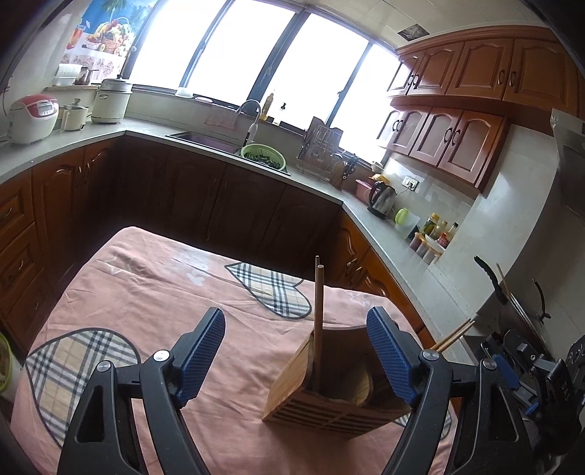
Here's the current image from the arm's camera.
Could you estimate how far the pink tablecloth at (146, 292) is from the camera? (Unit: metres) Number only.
0.325

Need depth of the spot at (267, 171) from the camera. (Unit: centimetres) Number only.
125.6

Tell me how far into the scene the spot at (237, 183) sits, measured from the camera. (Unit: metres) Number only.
1.270

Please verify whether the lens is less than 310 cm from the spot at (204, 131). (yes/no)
yes

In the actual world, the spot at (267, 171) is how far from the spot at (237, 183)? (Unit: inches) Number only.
7.4

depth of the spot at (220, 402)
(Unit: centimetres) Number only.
23.7

